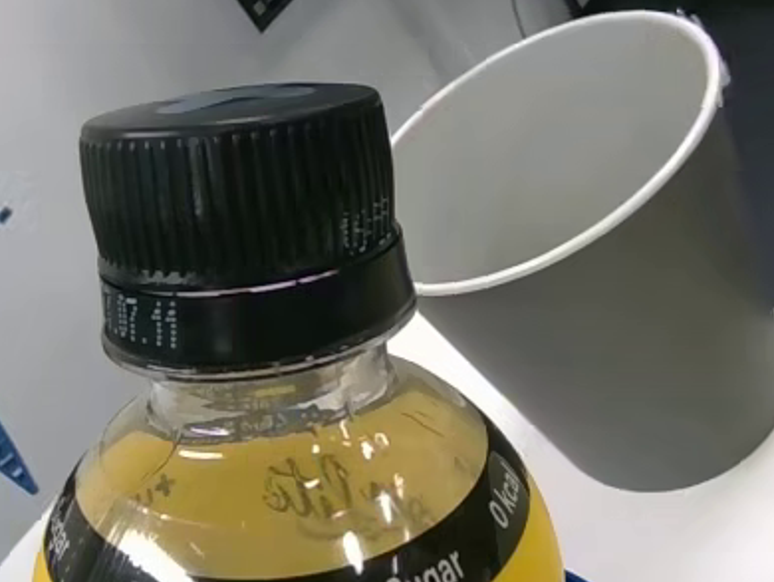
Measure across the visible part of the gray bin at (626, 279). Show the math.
True span ≈ 28.8 cm
Edge pixels: (536, 35), (636, 491)
Span in the image = sqrt((636 - 536)^2 + (491 - 35)^2) = 467 px
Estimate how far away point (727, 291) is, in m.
0.383
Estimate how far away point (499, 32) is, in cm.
223.4
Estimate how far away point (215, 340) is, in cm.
8.7
